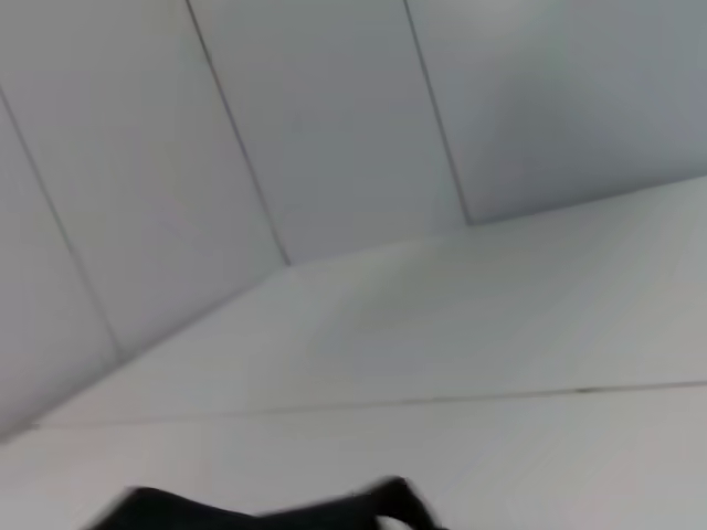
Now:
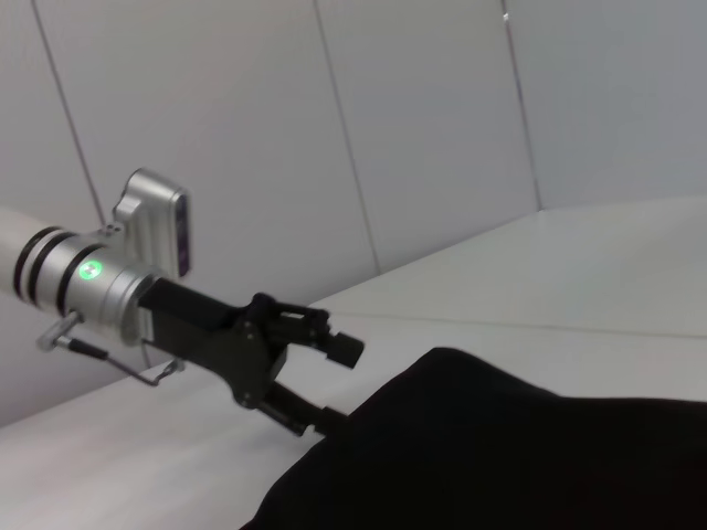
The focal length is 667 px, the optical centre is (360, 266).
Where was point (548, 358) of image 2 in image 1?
[264, 450]
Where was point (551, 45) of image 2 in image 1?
[268, 110]
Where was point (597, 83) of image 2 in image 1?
[314, 143]
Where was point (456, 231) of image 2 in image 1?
[204, 301]
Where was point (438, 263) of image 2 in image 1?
[183, 341]
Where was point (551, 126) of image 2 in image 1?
[283, 186]
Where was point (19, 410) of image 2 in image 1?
out of view
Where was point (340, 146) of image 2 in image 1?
[54, 235]
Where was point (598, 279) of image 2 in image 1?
[324, 344]
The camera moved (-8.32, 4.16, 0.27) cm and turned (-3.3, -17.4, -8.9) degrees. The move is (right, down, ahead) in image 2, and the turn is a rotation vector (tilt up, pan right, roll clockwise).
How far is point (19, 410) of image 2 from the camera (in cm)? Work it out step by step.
Same point in image 1: out of view, so can't triangulate
Estimated depth ≈ 79.9 cm
